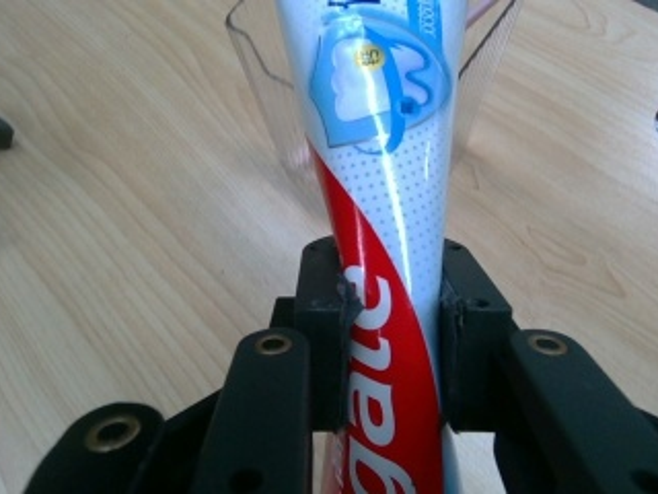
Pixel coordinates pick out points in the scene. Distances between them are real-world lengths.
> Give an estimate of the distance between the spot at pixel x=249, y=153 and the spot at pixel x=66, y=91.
About 166 mm, straight-line.
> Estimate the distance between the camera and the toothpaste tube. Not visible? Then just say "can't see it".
Its depth is about 76 mm.
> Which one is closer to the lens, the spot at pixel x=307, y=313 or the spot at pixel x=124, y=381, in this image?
Pretty sure it's the spot at pixel x=307, y=313.
